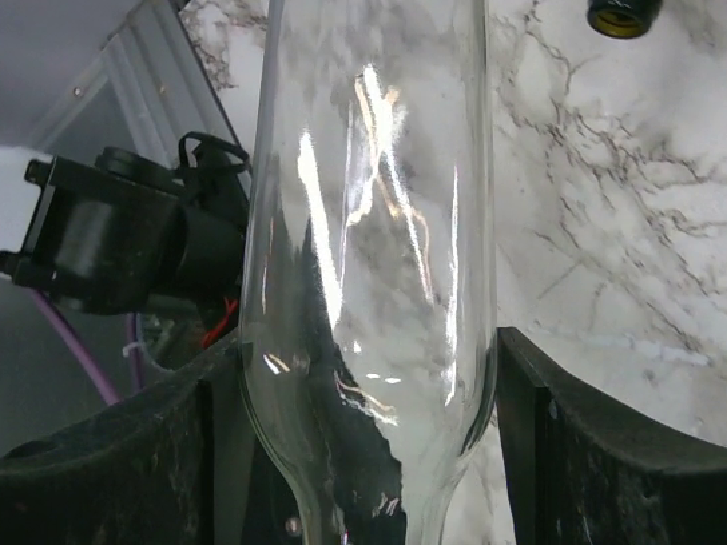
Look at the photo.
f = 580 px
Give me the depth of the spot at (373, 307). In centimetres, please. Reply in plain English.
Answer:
From the lens, the spot at (373, 307) is about 13 cm away.
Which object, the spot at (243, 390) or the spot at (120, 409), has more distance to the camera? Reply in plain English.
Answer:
Of the spot at (243, 390) and the spot at (120, 409), the more remote from the camera is the spot at (243, 390).
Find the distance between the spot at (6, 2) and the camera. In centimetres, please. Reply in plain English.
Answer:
From where the picture was taken, the spot at (6, 2) is about 50 cm away.
